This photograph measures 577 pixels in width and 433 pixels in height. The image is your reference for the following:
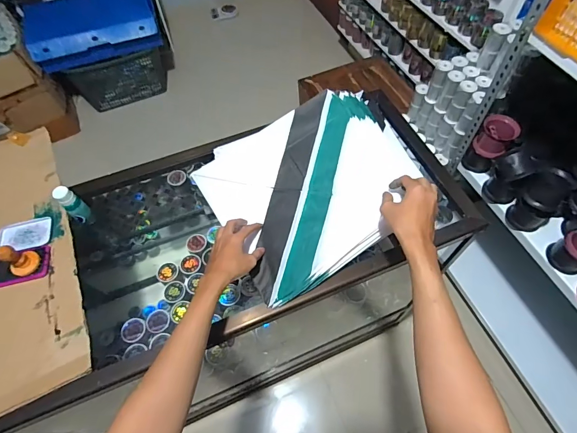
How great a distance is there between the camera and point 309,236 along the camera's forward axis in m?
0.65

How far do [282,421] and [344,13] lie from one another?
227.9 centimetres

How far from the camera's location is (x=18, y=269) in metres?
0.66

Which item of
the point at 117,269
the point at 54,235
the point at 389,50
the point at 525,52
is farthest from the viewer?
the point at 389,50

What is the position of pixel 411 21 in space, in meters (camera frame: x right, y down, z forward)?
(0.582, -0.917, 1.592)

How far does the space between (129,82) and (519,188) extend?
221.4 cm

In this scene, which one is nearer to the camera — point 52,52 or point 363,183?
point 363,183

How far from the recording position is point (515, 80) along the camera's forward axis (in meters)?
1.03

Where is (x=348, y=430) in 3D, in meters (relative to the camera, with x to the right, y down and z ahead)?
(0.233, 0.822, 1.332)

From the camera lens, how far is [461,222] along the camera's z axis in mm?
720

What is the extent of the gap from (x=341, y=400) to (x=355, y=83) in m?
1.47

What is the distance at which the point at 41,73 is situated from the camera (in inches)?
74.82

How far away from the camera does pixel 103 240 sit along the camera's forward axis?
122.1cm

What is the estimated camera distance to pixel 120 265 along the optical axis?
1.26 meters

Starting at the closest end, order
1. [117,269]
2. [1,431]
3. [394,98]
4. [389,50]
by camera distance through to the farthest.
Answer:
[1,431]
[117,269]
[394,98]
[389,50]

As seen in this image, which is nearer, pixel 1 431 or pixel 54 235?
pixel 1 431

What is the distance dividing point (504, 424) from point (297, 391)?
1200 mm

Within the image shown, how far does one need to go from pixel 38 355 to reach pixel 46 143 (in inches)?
22.01

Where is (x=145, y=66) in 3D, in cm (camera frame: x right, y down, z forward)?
(-87.9, -92.9, 214.9)

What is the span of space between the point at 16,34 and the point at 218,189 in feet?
6.96

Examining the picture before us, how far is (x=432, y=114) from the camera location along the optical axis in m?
1.28

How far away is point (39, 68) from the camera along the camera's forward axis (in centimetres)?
188.1

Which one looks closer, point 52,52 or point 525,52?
point 525,52
